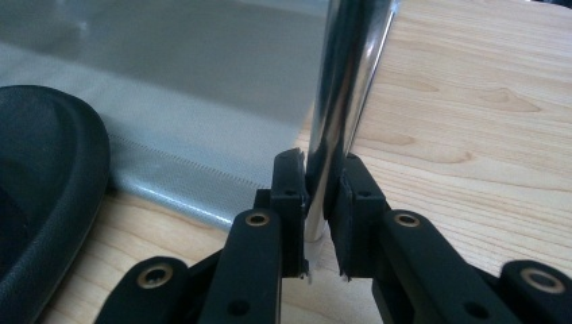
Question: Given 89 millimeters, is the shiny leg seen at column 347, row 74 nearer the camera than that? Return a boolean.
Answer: true

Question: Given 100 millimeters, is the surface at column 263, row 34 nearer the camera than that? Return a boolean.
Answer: false

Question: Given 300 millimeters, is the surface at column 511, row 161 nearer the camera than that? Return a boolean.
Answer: true

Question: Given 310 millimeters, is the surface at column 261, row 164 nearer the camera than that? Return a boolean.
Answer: true

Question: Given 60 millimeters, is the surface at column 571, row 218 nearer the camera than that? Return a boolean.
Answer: false

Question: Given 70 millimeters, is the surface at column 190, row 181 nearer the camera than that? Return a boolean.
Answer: false

